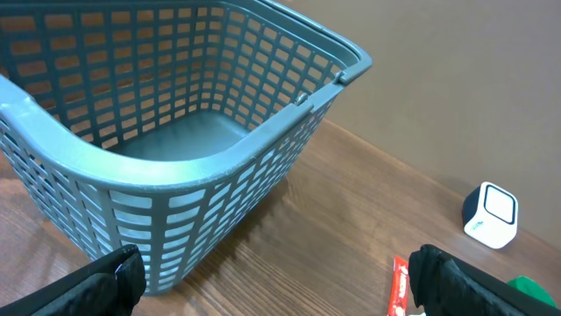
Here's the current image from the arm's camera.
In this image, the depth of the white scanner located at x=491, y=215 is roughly 62.0 centimeters.
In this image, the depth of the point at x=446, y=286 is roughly 8.0 centimeters.
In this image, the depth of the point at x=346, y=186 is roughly 63.3 centimeters.
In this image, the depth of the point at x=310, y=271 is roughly 44.6 centimeters.
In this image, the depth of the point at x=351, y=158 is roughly 72.5 centimeters.
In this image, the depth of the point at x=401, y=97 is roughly 71.9 centimeters.
